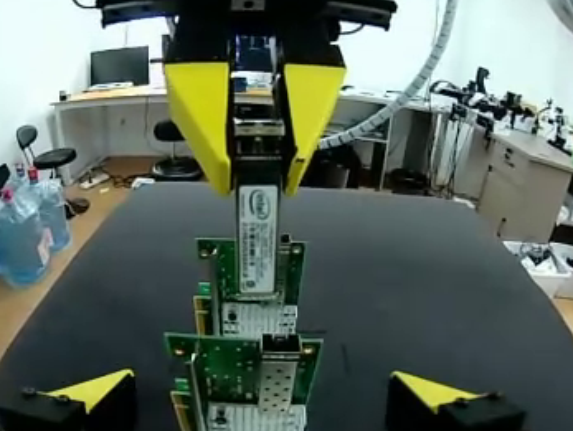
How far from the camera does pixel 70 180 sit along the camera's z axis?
253.6 centimetres

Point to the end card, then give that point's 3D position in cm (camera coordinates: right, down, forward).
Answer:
[245, 398], at (-1.9, 8.8, 15.0)

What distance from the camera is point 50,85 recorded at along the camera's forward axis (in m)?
2.124

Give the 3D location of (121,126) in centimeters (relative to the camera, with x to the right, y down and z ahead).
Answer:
(-154.1, -88.0, 296.0)

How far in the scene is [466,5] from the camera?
7.687 ft

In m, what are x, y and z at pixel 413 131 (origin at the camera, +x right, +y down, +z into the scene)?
(1.055, -0.711, 2.697)

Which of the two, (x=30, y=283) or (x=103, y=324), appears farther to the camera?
(x=30, y=283)

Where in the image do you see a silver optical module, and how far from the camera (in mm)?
(258, 217), 121 mm

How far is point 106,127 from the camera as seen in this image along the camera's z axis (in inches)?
117.14

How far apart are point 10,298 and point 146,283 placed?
1.529 metres

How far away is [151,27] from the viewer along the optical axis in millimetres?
2657

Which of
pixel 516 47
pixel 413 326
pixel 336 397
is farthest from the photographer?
pixel 516 47

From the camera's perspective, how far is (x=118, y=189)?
246.4 centimetres

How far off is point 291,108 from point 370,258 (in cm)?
36.8

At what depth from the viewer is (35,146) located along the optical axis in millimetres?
2065

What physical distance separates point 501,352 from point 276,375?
31.9 cm

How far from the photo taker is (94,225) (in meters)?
1.964

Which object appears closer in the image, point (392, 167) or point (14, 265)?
point (14, 265)

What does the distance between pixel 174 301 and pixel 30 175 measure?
1.700m
